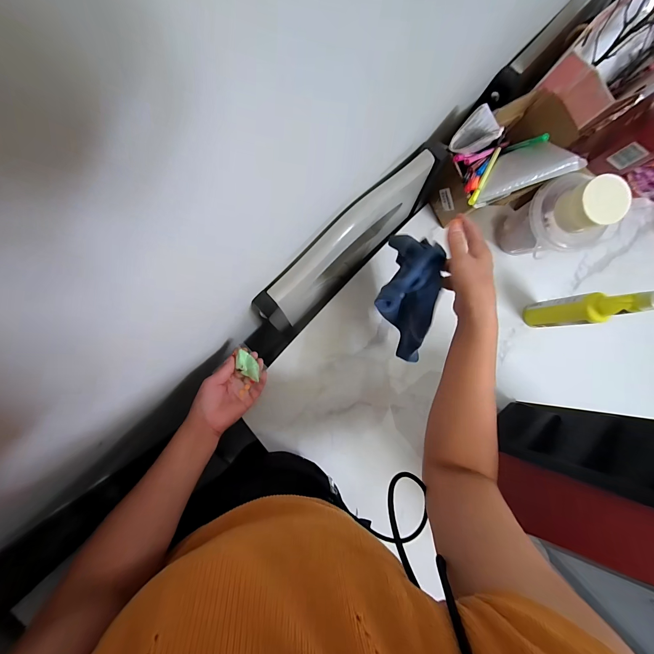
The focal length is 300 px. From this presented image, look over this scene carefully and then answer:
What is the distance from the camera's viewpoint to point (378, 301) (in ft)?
1.385

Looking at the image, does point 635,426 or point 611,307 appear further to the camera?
point 611,307

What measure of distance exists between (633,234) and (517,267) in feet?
0.898

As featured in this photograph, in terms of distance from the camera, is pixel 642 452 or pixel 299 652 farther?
pixel 642 452

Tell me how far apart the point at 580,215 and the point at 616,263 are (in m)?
0.341

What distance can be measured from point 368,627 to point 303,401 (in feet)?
1.226

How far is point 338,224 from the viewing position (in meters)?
0.422

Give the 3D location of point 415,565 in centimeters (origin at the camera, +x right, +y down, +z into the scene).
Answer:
(9.4, 25.5, 31.9)

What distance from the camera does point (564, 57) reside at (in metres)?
0.444

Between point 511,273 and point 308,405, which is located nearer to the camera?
point 308,405

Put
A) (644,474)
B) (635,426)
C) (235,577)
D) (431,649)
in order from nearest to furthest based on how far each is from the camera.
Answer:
(431,649), (235,577), (644,474), (635,426)

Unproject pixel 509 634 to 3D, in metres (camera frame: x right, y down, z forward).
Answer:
(0.105, 0.177, 0.172)

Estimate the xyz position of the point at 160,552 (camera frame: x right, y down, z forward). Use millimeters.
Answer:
(-194, 263, 349)

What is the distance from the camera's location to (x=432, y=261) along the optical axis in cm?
38.9

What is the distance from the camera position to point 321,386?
0.566m

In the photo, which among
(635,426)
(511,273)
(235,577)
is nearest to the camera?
(235,577)

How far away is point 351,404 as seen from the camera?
22.31 inches

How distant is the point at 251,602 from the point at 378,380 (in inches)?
15.85

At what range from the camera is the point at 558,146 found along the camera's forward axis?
1.664 feet

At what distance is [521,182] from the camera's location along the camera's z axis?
0.460 m

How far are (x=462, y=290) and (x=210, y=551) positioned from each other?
369 millimetres

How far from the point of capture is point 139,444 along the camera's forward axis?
66.7 cm
